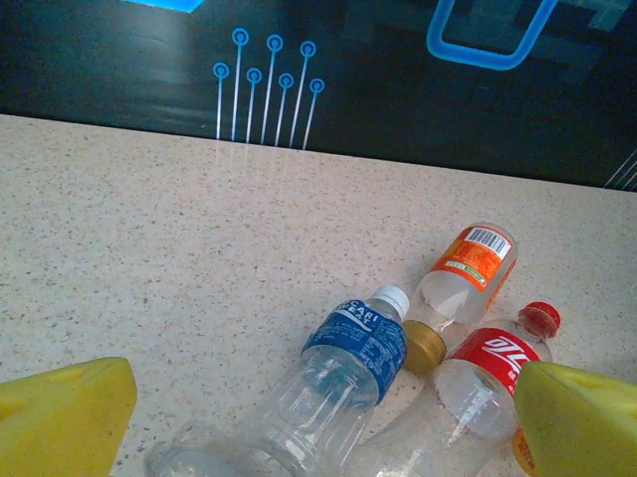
Prompt: Starting your eye at the blue-labelled bottle seen at <348, 358> in the image and moving it to the orange-labelled bottle seen at <466, 270>, does your gaze move right or left? Return JSON.
Response: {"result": "right"}

Prompt: Starting at the blue-labelled bottle seen at <348, 358> in the picture, which horizontal direction leads away from the orange-labelled bottle seen at <466, 270>, left or right? Return JSON.
Response: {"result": "left"}

Prompt: After rotating the image 180 degrees, would the orange-labelled bottle seen at <466, 270> be shown higher than the blue-labelled bottle seen at <348, 358>? Return JSON.
Response: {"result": "no"}

Prompt: For a loop over y counting down from height-1 in top-left-origin pixel coordinates, which is reached first, the orange-labelled bottle seen at <466, 270> or the red-labelled bottle seen at <493, 363>? Return JSON.
Response: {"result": "the red-labelled bottle"}

